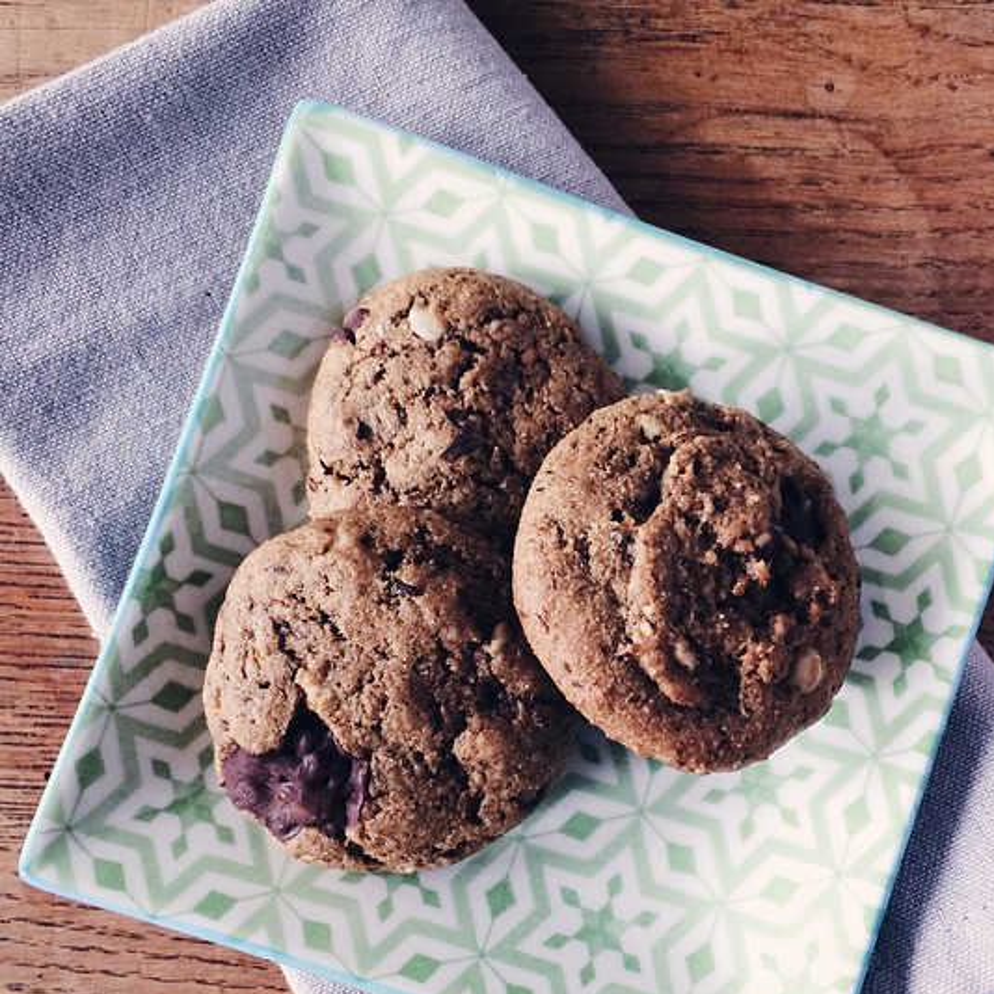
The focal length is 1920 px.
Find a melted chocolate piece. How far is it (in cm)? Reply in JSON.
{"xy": [300, 782], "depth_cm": 31.5}
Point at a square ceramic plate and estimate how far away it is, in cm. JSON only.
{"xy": [617, 840], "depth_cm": 34.5}
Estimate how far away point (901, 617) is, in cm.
33.9
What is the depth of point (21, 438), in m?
0.350
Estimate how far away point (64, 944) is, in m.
0.367
